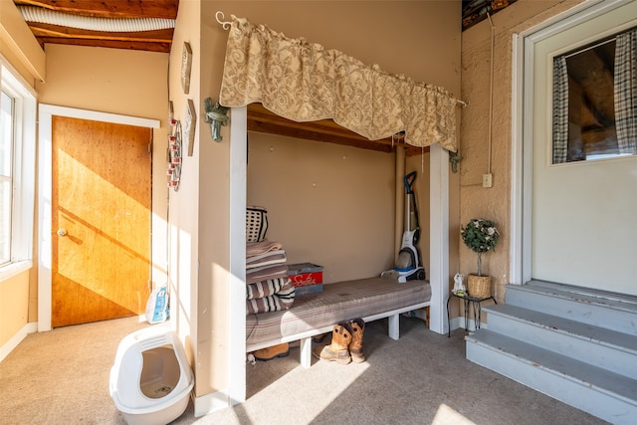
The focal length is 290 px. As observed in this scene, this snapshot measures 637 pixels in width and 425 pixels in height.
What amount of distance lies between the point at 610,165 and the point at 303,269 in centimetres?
246

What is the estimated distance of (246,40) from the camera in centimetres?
172

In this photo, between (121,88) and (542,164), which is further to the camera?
(121,88)

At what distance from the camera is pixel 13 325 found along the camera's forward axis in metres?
2.45

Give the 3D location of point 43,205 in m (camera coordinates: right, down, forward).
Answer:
(-2.67, -0.07, 2.80)

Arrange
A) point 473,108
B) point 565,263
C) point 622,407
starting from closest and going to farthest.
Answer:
point 622,407, point 565,263, point 473,108

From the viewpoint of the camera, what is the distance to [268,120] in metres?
2.60

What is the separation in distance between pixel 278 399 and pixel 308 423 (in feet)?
0.92

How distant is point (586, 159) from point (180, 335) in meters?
3.42

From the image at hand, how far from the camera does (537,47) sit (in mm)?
2541

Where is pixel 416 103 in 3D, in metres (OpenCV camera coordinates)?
(0.86, -0.96, 2.54)

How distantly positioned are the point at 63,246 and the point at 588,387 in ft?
14.2

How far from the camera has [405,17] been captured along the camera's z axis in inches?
103

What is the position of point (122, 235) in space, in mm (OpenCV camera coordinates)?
(-2108, 247, 3119)

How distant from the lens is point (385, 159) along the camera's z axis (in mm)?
3512

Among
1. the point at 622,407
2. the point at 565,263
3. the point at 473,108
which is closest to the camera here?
the point at 622,407

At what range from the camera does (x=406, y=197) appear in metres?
3.47

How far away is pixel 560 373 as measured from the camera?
1.77m

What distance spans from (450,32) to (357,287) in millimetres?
2723

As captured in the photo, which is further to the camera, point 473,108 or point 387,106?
point 473,108

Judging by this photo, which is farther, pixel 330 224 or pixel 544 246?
pixel 330 224

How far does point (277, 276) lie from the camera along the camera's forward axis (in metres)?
2.07

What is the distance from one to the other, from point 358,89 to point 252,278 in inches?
62.6
